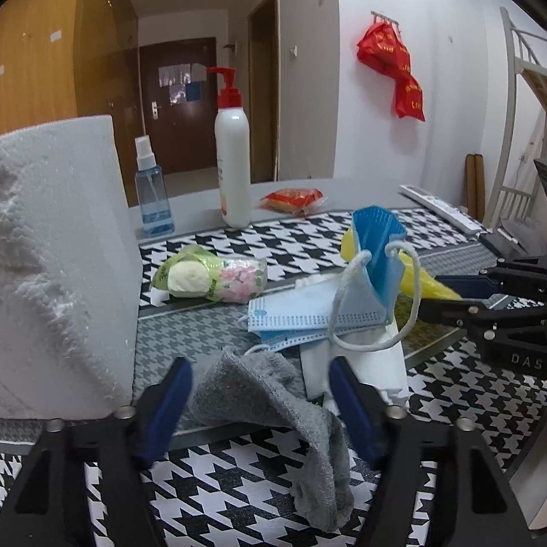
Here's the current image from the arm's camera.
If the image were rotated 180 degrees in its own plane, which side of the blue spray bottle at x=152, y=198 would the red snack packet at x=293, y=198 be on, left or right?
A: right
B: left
B
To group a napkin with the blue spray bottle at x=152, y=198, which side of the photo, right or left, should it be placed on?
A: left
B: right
A
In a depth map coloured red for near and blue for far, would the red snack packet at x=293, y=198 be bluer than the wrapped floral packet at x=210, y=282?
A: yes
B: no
A
